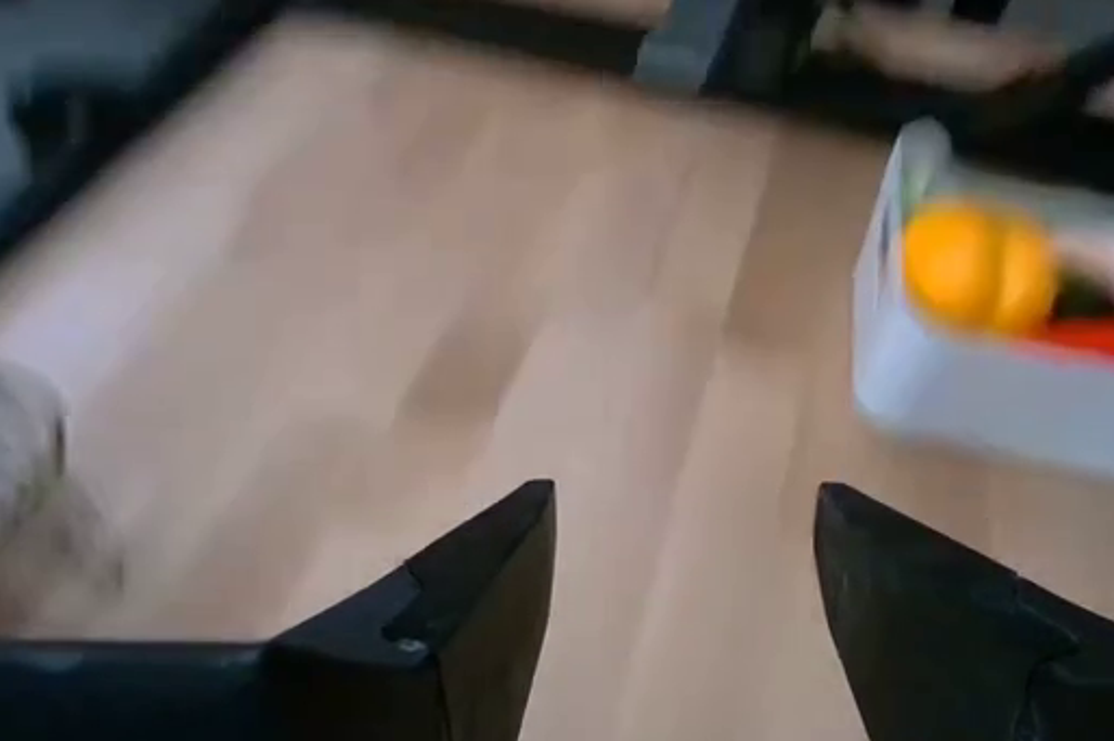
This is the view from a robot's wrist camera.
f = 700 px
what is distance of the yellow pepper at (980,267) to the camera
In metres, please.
About 0.287 metres
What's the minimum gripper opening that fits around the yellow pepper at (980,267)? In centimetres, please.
About 5.9 centimetres
